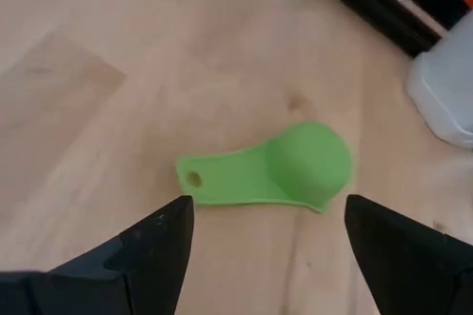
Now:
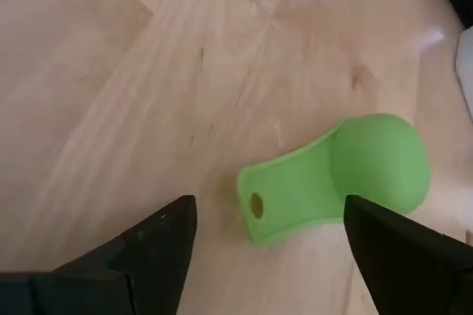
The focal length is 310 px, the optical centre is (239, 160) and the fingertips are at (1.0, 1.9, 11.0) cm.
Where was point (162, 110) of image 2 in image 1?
[130, 131]
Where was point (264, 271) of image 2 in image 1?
[210, 231]
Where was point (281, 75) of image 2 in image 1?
[224, 105]
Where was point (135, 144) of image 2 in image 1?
[111, 153]
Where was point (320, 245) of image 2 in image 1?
[262, 216]
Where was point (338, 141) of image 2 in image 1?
[271, 144]
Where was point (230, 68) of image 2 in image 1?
[182, 103]
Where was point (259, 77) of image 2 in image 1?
[205, 107]
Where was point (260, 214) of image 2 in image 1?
[197, 185]
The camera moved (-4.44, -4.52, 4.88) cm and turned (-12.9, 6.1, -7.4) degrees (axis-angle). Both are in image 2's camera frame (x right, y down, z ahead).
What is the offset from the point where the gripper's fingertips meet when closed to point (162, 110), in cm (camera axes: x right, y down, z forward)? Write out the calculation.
In image 1: (130, 131)
Lens distortion: small
With the camera's turn undone = (130, 131) rotated by (12.9, -6.1, 7.4) degrees = (94, 37)
Disparity in y = 37 - 110 = -73 px
Pixels from centre = 37 - 160 = -123 px
Depth = (focal length * move down - pixels from centre * move ahead) / disparity = (310 * (-4.52) - (-123) * 4.88) / (-73) = (-1401.2 - (-600.24)) / (-73) = -800.96 / (-73) = 11.0 cm
Right of the camera = (x - centre x) * depth / focal length = (162 - 239) * 11.0 / 310 = -2.7 cm
Down from the camera = (y - centre y) * depth / focal length = (110 - 160) * 11.0 / 310 = -1.8 cm
Offset = (right, down, depth) - fingertips = (-2.7, -1.8, 11.0) - (1.0, 1.9, 11.0) = (-3.7, -3.7, 0.0) cm
Would the fingertips close on that exact spot? no
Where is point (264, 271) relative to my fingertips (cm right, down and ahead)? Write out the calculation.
In image 1: (210, 231)
Lens distortion: small
With the camera's turn undone = (210, 231) rotated by (12.9, -6.1, 7.4) degrees = (173, 154)
Disparity in y = 154 - 271 = -117 px
Pixels from centre = 154 - 160 = -6 px
Depth = (focal length * move down - pixels from centre * move ahead) / disparity = (310 * (-4.52) - (-6) * 4.88) / (-117) = (-1401.2 - (-29.28)) / (-117) = -1371.92 / (-117) = 11.7 cm
Right of the camera = (x - centre x) * depth / focal length = (264 - 239) * 11.7 / 310 = 0.9 cm
Down from the camera = (y - centre y) * depth / focal length = (271 - 160) * 11.7 / 310 = 4.2 cm
Offset = (right, down, depth) - fingertips = (0.9, 4.2, 11.7) - (1.0, 1.9, 11.0) = (-0.1, 2.3, 0.7) cm
Would the fingertips close on that exact spot? no
